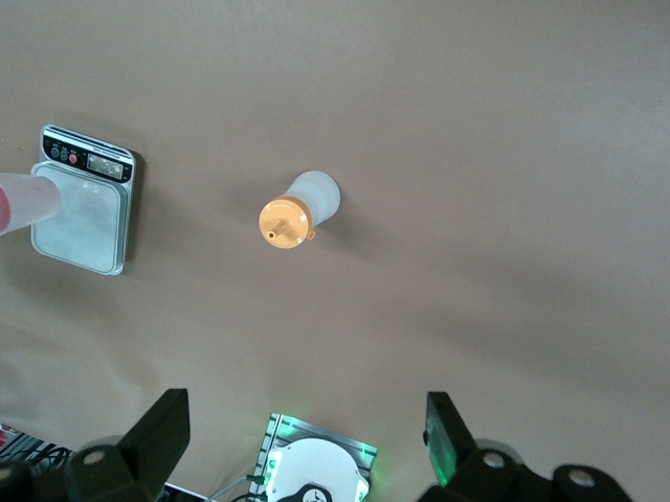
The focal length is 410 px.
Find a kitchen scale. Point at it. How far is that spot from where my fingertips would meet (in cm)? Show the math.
Where the fingertips would meet: pixel (310, 400), depth ≈ 16.4 cm
Kitchen scale: pixel (91, 172), depth ≈ 58.5 cm
Forward = object depth - fingertip depth = 58.5 - 16.4 = 42.1 cm
Right of the fingertips ≈ -34.7 cm
Down from the fingertips ≈ -17.7 cm
Distance = √(forward² + right² + down²) = √(42.1² + (-34.7)² + (-17.7)²) = 57.4 cm
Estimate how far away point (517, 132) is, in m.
0.500
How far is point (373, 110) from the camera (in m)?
0.519
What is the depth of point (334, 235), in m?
0.582
